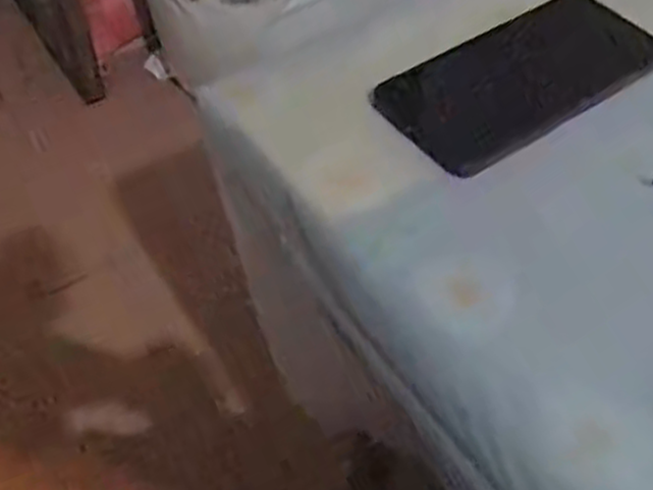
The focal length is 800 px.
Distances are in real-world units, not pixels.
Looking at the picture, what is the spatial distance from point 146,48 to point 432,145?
3.072 feet

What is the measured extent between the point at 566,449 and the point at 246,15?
33.27 inches

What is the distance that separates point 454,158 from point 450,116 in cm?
2.8

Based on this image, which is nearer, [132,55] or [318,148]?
[318,148]

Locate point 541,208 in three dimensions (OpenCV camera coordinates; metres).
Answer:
(0.106, -0.018, 0.395)

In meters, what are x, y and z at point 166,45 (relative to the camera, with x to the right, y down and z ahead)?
(-0.227, -0.284, 1.146)

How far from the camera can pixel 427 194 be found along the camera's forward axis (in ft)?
1.306

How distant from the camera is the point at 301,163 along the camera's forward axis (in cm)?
42.2

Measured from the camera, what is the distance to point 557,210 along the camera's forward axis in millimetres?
393

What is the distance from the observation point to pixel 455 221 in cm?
38.9

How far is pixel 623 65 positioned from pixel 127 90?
0.988 metres

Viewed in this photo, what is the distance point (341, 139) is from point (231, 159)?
6.0cm

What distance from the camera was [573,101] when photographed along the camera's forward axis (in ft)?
1.455

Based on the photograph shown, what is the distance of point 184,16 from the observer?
1085mm

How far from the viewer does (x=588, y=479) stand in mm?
316

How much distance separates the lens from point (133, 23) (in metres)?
1.226

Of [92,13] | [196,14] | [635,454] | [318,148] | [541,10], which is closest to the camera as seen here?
[635,454]

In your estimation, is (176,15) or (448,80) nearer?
(448,80)

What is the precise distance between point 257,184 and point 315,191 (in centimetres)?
3.4

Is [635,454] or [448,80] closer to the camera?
[635,454]

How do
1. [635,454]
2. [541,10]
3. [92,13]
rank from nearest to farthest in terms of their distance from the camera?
[635,454], [541,10], [92,13]

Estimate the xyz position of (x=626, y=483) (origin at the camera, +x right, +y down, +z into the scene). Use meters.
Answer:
(0.119, 0.094, 0.316)

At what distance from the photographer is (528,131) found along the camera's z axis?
0.428 metres
